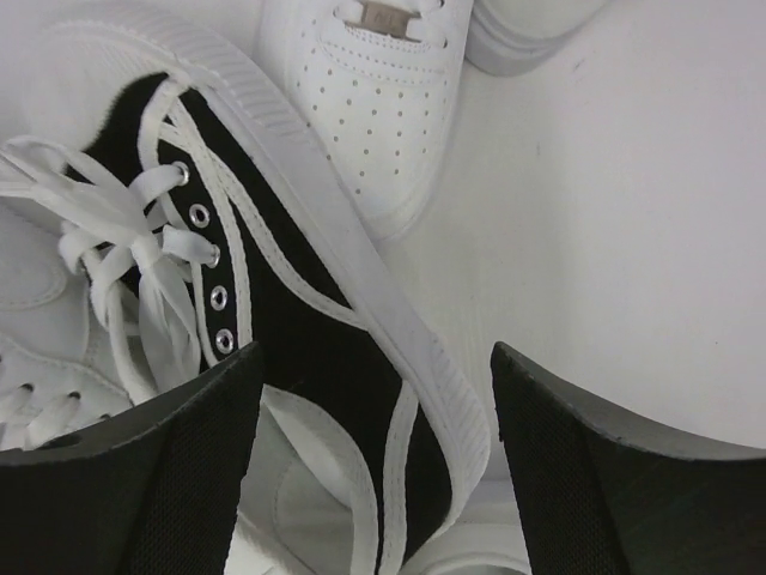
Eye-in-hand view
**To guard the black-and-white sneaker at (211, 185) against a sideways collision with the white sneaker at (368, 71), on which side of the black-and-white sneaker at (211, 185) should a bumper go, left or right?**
Right

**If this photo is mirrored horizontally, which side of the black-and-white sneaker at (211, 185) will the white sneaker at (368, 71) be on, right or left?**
Left

